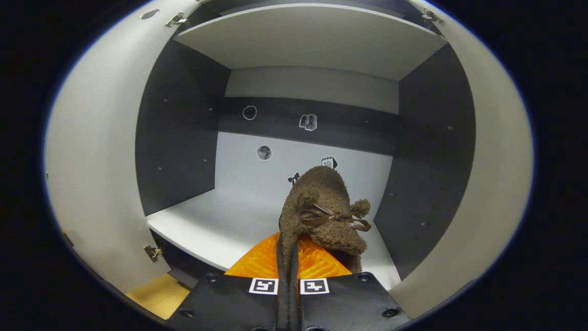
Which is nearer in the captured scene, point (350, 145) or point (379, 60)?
point (379, 60)

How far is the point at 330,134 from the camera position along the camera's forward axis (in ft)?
1.26

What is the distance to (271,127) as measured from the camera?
41.1 cm

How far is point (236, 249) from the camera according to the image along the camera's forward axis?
0.779ft

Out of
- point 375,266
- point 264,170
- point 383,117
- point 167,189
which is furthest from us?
point 264,170

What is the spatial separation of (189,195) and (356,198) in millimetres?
443

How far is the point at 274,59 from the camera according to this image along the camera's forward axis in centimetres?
34.1

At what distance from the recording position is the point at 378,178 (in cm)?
37.9

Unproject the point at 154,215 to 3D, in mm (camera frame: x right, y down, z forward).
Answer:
(-307, 126, 246)

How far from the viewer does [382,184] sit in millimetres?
379

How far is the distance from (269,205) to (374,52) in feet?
1.64

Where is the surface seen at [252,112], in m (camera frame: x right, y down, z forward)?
(-0.110, -0.163, 0.414)

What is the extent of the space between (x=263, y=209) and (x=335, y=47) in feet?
1.54

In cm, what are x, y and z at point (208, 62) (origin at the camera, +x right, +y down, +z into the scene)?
(-22.3, -31.1, 30.9)

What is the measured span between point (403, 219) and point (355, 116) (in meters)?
0.28

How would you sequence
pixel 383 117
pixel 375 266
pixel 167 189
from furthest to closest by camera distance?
pixel 383 117 → pixel 167 189 → pixel 375 266

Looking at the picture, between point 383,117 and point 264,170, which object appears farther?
point 264,170

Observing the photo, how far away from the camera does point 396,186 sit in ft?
1.05

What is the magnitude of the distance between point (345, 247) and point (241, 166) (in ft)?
1.29

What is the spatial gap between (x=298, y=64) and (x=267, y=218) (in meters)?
0.45

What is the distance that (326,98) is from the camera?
0.37 m

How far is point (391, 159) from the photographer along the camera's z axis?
14.30 inches
